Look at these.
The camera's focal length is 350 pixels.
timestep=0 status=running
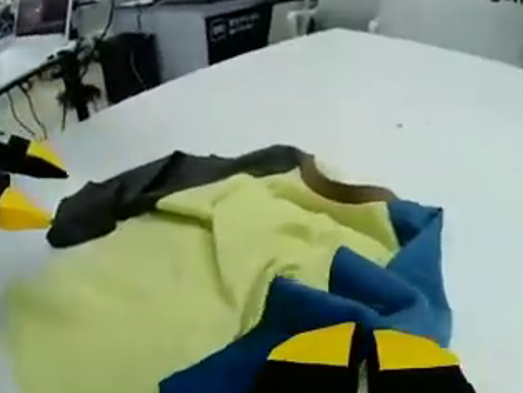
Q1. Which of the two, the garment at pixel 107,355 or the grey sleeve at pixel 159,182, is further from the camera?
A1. the grey sleeve

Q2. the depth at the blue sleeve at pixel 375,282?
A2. approximately 223 mm

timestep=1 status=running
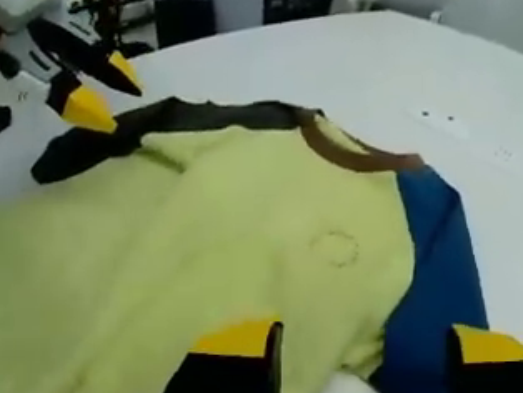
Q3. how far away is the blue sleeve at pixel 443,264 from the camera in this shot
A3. approximately 214 mm

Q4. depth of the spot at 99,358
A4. approximately 182 mm

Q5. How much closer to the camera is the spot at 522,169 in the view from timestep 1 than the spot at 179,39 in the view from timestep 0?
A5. 1867 mm

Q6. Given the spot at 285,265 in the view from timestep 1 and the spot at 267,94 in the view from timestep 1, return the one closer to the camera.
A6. the spot at 285,265 in the view from timestep 1

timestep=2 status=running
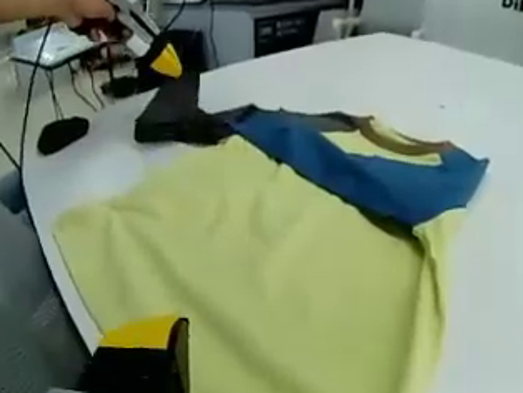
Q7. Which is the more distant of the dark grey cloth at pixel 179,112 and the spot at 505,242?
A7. the dark grey cloth at pixel 179,112

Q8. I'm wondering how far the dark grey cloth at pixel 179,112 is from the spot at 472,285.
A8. approximately 406 mm

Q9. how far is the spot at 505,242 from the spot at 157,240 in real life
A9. approximately 323 mm

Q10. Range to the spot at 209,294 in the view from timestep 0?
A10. approximately 275 mm

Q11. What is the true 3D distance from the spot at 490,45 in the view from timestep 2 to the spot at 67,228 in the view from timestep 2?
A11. approximately 2786 mm

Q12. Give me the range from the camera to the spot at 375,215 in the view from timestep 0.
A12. approximately 311 mm

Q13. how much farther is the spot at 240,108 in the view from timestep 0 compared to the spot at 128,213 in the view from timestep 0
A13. approximately 202 mm

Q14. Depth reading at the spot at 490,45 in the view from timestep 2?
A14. approximately 2034 mm

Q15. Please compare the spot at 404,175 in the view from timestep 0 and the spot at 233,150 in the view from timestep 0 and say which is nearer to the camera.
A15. the spot at 404,175 in the view from timestep 0

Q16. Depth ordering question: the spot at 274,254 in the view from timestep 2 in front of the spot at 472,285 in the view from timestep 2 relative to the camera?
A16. no

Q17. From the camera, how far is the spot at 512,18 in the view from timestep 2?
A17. approximately 1821 mm

